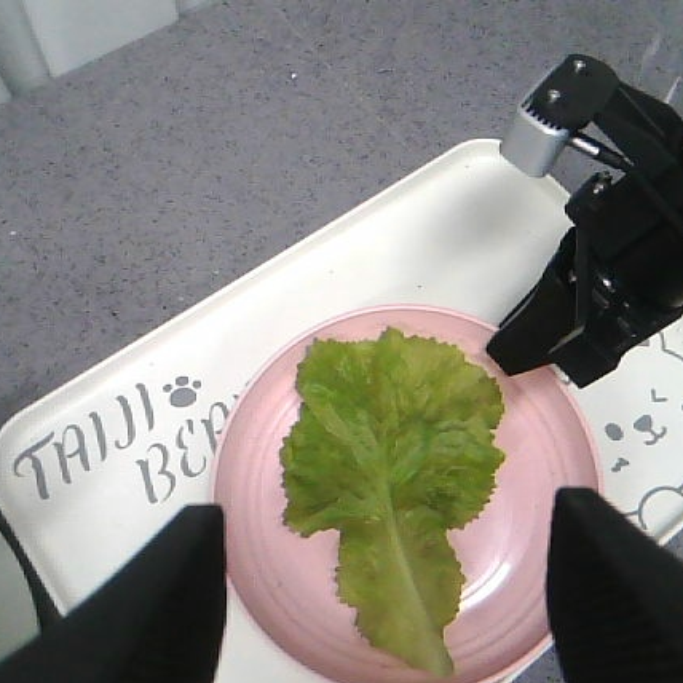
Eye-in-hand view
Compared with the tray at pixel [104, 458], is the pink plate at pixel [281, 570] further right or left in the photo? -> right
So the gripper's too far from the pink plate at pixel [281, 570] — which way should it move in the image, up or down? -> down
Image-space vertical direction needed to move the pink plate at pixel [281, 570] onto the tray at pixel [104, 458]: up or down? -> up
If the gripper moves 57 cm forward, will its fingertips undershoot the tray at pixel [104, 458]? Write 1 for yes and 0 for no. -> 0
